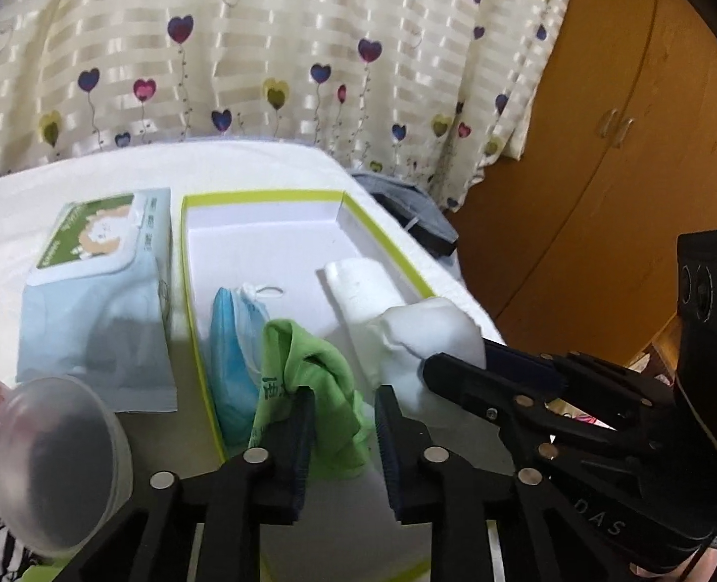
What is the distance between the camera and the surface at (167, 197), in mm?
182mm.

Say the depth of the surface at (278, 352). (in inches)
4.4in.

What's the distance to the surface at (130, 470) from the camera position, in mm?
69mm.

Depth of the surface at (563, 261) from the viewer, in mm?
738mm.

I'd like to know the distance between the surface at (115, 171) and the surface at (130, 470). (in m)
0.369m.

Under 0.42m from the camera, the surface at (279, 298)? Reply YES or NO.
YES.

